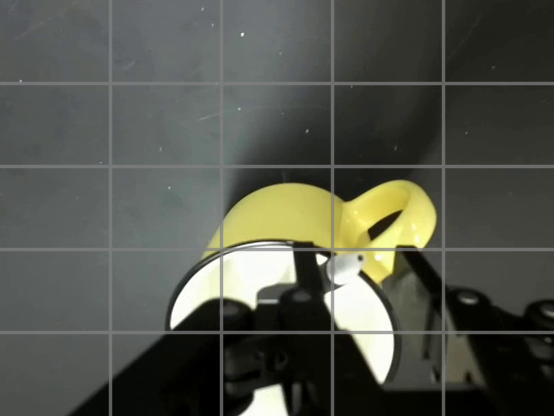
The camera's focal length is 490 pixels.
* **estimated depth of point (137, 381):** 9.3 centimetres
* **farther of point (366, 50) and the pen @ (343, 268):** Point (366, 50)
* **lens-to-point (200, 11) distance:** 23.9 centimetres
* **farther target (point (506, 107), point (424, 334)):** Point (506, 107)
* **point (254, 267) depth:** 19.0 centimetres
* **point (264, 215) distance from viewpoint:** 21.6 centimetres
